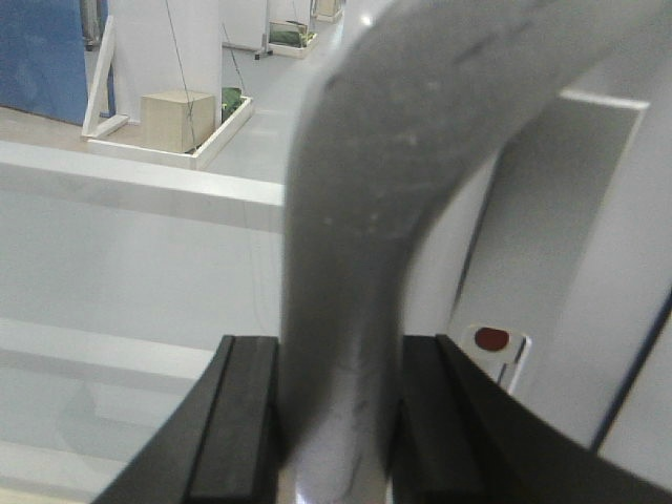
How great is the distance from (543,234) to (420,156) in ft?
0.444

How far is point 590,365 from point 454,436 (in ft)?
0.541

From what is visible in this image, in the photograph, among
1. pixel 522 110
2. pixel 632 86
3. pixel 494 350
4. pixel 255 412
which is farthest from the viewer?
pixel 494 350

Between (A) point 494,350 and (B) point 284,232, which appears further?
(A) point 494,350

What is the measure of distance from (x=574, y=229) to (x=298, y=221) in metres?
0.140

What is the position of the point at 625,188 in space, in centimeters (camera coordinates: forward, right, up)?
(18.3, 10.0, 1.6)

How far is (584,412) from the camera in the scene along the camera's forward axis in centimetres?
22.4

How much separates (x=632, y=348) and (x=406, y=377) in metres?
0.157

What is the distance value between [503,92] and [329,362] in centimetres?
4.6

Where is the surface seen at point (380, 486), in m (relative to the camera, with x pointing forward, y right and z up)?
(0.096, 0.008, -0.046)

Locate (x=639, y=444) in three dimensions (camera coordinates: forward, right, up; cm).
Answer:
(22.1, 12.7, -8.9)

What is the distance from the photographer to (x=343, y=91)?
60mm

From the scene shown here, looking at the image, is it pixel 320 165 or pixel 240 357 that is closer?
pixel 320 165

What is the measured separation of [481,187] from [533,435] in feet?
0.381

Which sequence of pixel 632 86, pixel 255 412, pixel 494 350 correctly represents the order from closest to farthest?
pixel 255 412 → pixel 632 86 → pixel 494 350

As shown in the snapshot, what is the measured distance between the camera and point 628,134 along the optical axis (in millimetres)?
165

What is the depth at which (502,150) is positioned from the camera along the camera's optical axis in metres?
0.174

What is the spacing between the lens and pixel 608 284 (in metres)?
0.199

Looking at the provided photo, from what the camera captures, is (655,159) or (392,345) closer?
(392,345)

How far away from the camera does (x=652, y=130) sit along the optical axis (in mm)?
175

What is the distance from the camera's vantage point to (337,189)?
64mm

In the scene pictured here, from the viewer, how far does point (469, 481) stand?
0.067 m

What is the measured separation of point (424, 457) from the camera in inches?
2.81
